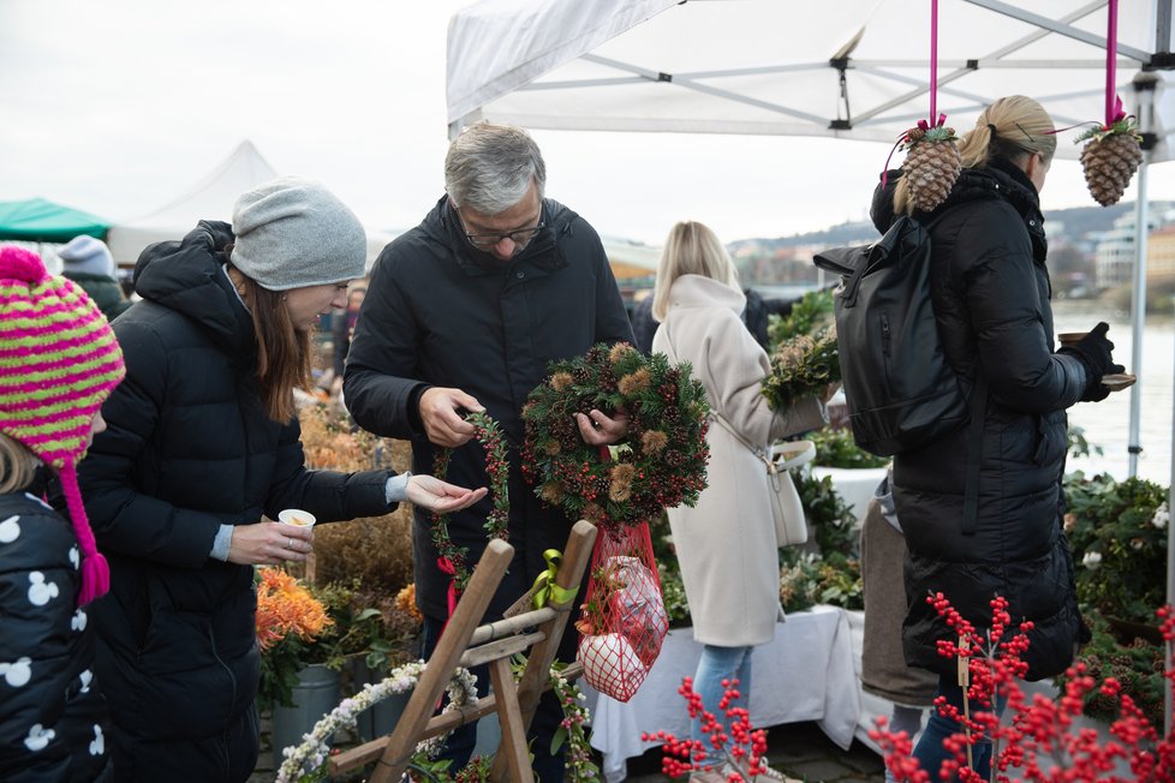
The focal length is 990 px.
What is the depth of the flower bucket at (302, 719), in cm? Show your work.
Edge pixels: (339, 675), (271, 747)
Real size ≈ 34.6 cm
Size in pixels = √((339 - 271)² + (747 - 675)²) = 99 px
Distance = focal length × real size / size in pixels = 990 × 34.6 / 99 = 346.0 cm
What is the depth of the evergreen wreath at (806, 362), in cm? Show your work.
Edge pixels: (828, 325), (828, 399)
Real size ≈ 23.0 cm
Size in pixels = 399 - 325 = 74 px
Distance = focal length × real size / size in pixels = 990 × 23.0 / 74 = 307.7 cm
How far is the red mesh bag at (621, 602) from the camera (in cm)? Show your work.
Edge pixels: (645, 523), (608, 696)
Real size ≈ 35.5 cm
Size in pixels = √((645 - 608)² + (696 - 523)²) = 177 px
Distance = focal length × real size / size in pixels = 990 × 35.5 / 177 = 198.6 cm
